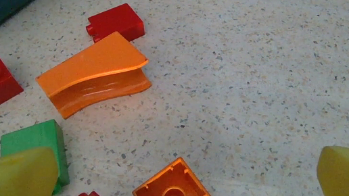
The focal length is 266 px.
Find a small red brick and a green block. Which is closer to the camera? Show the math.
Small red brick: at (115, 22), depth ≈ 22.6 cm
Green block: at (38, 134), depth ≈ 16.1 cm
Comparison: 16.1 < 22.6
Answer: green block
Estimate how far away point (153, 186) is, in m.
0.14
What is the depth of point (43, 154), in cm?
8.6
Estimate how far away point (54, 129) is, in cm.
16.3
